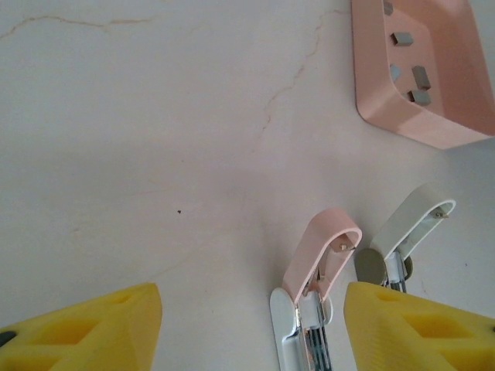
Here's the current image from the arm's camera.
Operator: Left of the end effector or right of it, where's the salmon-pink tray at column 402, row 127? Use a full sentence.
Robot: Aligning the TCP with the salmon-pink tray at column 402, row 127 requires a shift to the right.
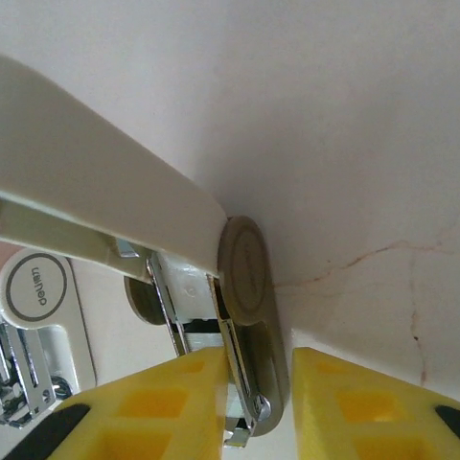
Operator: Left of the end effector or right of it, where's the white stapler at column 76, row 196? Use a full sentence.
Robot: Aligning the TCP with the white stapler at column 76, row 196 requires a shift to the left.
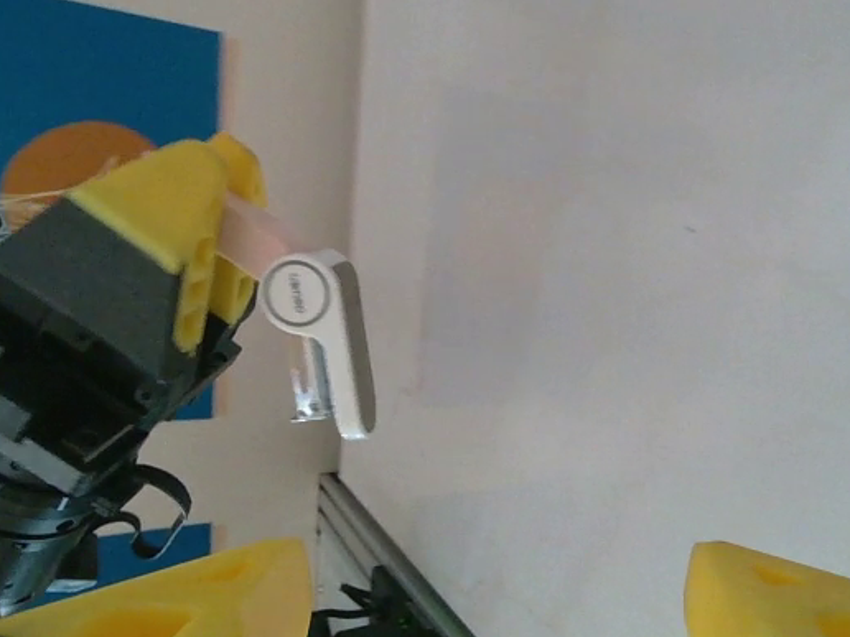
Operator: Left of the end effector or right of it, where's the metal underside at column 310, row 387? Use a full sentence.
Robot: Aligning the TCP with the metal underside at column 310, row 387 requires a shift to the left.
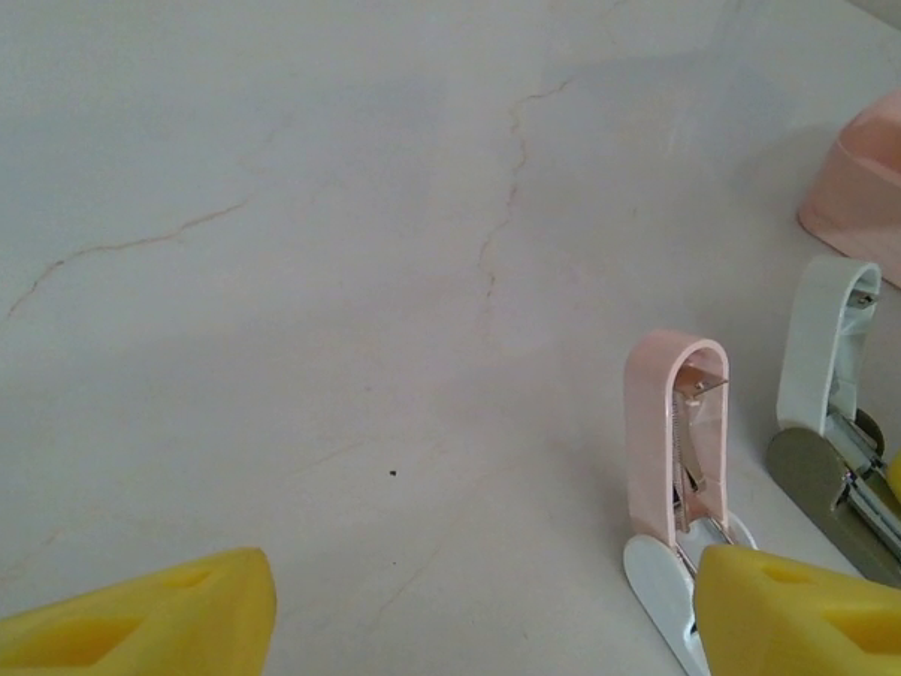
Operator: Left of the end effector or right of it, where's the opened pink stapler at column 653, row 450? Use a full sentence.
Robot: Aligning the TCP with the opened pink stapler at column 653, row 450 requires a shift to the right.
